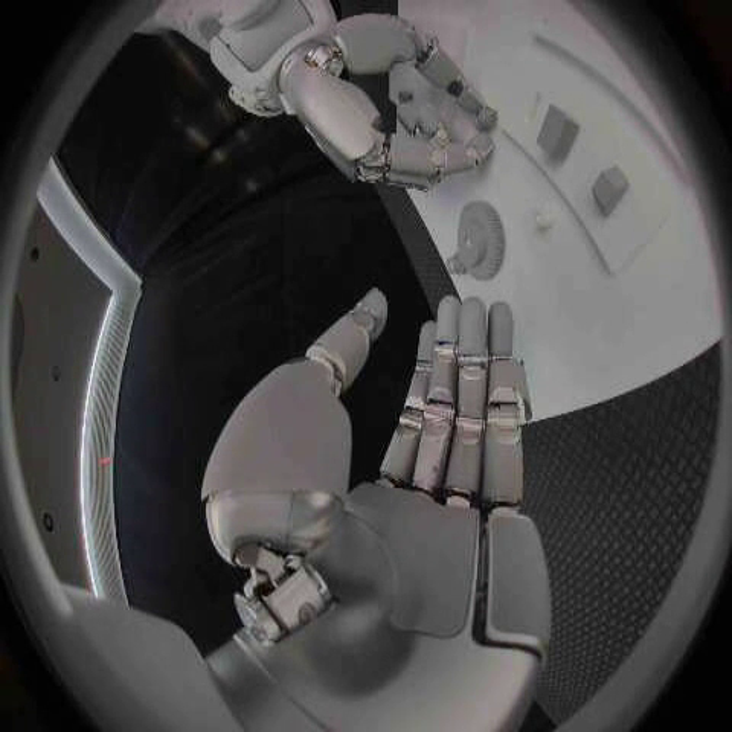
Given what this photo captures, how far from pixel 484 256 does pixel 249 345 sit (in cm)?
73.3

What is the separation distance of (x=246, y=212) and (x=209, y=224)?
10.45 inches

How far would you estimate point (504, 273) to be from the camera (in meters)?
0.150

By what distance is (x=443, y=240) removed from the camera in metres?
0.234

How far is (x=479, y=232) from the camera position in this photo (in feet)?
0.485

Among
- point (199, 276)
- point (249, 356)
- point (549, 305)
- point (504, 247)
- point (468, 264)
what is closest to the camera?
point (549, 305)

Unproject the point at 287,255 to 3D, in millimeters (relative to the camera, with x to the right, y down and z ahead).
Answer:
(-337, -366, 761)

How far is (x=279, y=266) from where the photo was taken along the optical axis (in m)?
0.747

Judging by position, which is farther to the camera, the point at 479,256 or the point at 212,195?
the point at 212,195

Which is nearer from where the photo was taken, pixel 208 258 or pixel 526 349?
pixel 526 349

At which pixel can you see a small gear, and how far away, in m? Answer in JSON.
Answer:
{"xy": [481, 240], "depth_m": 0.149}

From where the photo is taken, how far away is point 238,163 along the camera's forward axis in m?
0.727

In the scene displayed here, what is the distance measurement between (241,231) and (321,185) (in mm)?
452

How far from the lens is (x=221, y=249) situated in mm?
832

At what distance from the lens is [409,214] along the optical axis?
0.314 meters

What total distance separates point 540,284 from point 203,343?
3.272ft

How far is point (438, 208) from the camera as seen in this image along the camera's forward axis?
0.217 meters

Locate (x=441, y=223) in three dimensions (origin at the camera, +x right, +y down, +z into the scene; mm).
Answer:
(91, -143, 224)
